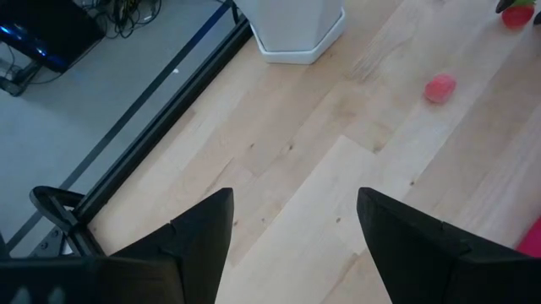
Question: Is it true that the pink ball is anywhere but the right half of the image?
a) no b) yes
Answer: a)

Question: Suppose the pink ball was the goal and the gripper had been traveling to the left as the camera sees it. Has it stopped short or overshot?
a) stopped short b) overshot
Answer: b)

